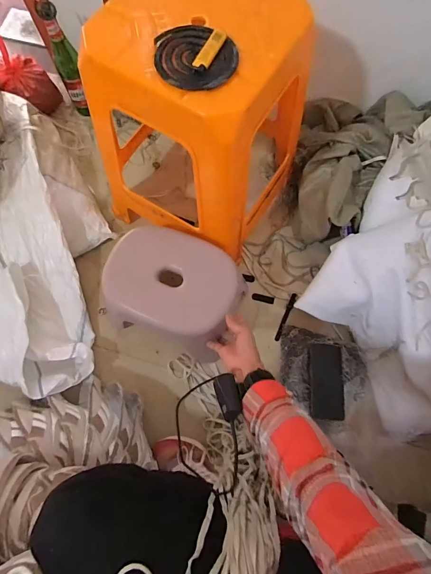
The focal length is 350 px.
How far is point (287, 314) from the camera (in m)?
0.867
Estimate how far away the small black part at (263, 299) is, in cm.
88.4
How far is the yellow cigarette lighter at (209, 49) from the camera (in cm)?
48.3
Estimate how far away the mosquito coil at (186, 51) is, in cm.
49.8
